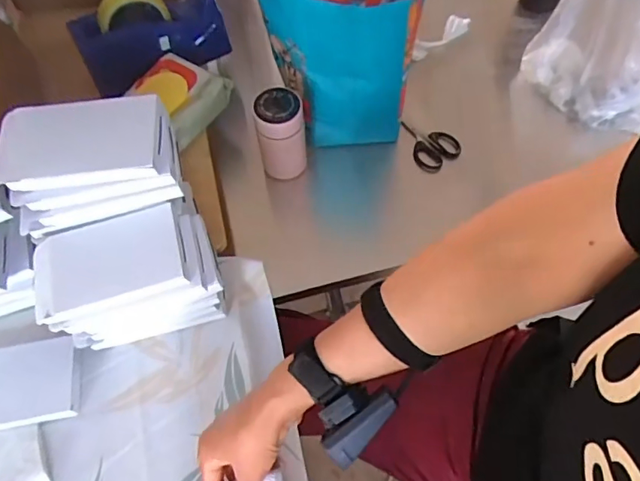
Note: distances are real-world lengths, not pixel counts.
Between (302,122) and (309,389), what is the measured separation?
0.370 meters

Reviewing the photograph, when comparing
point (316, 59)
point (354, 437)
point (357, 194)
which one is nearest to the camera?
point (354, 437)

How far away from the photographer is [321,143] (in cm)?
76.4

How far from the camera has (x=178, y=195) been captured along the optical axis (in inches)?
20.47

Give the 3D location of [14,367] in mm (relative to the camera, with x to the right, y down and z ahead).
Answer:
(-339, 141, 564)

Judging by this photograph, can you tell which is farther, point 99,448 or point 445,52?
point 445,52

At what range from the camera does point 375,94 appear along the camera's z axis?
0.664m

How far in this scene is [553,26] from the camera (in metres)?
0.763

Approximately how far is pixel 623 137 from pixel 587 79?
0.102 m

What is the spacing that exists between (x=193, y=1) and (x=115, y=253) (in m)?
0.412

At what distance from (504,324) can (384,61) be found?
1.250 feet

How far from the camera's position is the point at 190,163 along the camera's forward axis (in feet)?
2.310

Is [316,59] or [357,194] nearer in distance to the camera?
[316,59]

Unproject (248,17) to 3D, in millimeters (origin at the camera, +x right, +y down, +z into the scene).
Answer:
(-127, -394, 898)

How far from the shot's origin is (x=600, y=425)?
10.23 inches

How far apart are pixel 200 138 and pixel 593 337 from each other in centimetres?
57.5

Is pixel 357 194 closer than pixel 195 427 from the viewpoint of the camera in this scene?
No

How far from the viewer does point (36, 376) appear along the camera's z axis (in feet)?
1.827

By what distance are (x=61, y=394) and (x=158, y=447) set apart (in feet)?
0.400

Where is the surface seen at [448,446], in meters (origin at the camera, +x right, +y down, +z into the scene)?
(0.130, 0.209, 0.516)

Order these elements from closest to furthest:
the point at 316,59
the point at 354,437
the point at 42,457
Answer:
1. the point at 354,437
2. the point at 42,457
3. the point at 316,59

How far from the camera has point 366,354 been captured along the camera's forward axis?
39.7 cm

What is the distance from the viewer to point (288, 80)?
0.719 meters
